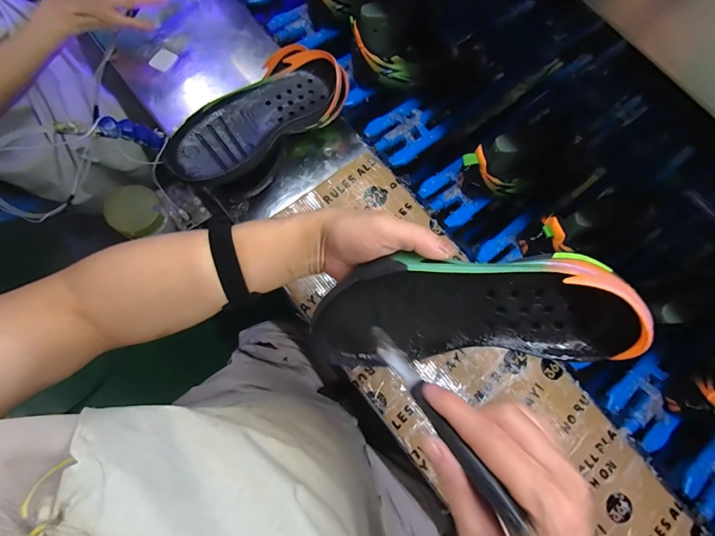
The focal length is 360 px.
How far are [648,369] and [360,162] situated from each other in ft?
1.764

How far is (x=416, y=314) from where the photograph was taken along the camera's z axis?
32.3cm

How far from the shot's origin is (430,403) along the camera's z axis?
237mm

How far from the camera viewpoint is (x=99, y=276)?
30.5cm

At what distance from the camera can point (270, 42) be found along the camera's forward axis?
2.045ft

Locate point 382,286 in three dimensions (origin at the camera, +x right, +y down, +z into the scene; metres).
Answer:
(0.022, 0.016, 0.317)

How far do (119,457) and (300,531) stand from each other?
13.3 cm

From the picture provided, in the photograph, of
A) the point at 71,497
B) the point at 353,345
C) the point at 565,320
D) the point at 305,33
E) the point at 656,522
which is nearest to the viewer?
the point at 71,497

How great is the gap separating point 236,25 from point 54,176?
1.474 feet

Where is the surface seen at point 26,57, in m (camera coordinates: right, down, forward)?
(-0.459, -0.293, 0.503)

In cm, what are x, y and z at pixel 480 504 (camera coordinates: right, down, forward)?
(6.9, 13.3, 20.4)

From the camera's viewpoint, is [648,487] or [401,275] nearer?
[401,275]

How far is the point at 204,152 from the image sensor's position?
0.459m

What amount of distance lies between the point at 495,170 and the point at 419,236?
304mm

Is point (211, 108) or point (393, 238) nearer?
point (393, 238)

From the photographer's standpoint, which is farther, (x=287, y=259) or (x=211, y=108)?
(x=211, y=108)

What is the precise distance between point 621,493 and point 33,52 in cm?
98.3

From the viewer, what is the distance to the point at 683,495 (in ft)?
1.669

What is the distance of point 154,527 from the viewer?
8.26 inches

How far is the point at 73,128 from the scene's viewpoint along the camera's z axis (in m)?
0.392

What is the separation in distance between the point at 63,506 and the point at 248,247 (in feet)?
0.660

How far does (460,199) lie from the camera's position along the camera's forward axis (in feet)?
1.945

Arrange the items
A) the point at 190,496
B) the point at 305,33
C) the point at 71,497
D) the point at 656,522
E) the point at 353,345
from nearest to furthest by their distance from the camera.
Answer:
the point at 71,497 < the point at 190,496 < the point at 353,345 < the point at 656,522 < the point at 305,33
